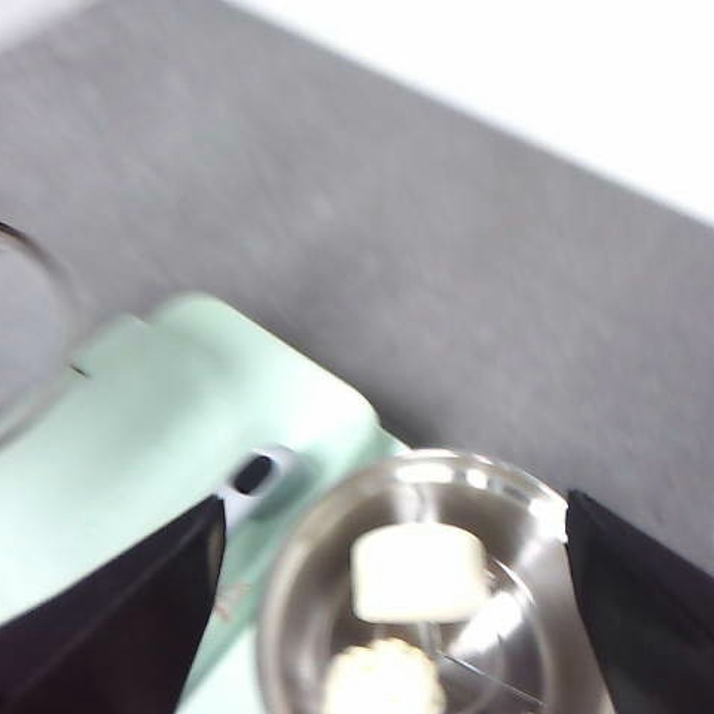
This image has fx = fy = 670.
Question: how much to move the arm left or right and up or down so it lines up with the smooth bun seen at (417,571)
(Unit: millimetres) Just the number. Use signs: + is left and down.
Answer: -10, +127

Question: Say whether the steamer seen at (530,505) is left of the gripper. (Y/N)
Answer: N

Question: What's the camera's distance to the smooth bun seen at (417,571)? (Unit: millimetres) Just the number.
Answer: 299

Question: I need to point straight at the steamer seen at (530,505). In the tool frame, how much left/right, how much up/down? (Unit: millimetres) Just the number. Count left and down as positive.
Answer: -60, +97

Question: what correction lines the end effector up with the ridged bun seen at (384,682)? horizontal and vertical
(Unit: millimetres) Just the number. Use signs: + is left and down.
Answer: +5, +154

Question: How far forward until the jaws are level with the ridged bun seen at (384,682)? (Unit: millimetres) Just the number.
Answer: 106

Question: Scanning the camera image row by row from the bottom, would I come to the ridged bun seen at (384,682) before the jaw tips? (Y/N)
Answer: Y

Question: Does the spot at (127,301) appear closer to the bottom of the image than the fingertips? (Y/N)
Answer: N

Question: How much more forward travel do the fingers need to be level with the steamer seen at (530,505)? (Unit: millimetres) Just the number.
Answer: 149

